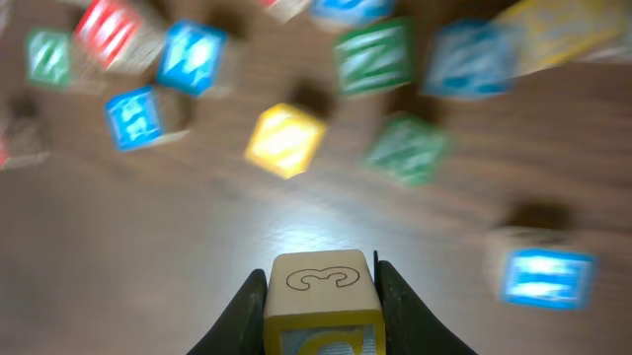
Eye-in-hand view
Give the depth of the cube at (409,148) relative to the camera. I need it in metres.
The z-distance from the camera to the cube at (409,148) is 0.158 m.
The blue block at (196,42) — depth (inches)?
In this image, the depth of the blue block at (196,42) is roughly 6.7 in.
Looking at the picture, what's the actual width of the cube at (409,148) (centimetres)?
The true width of the cube at (409,148) is 3.1 cm.
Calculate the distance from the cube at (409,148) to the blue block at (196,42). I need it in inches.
The cube at (409,148) and the blue block at (196,42) are 4.9 in apart.
